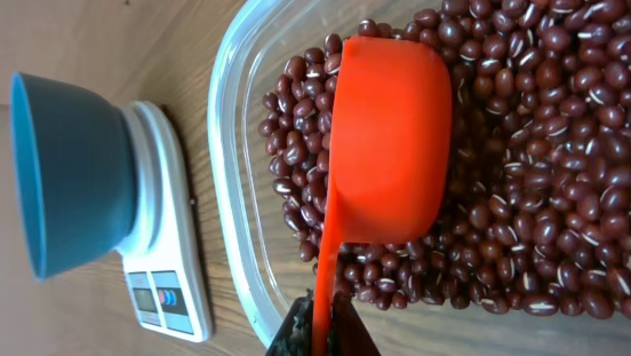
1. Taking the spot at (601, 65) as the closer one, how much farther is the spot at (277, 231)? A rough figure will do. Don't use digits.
Fifteen centimetres.
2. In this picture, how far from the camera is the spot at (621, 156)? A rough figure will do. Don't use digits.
Eight centimetres.
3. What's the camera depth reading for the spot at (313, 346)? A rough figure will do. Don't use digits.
Seven centimetres.
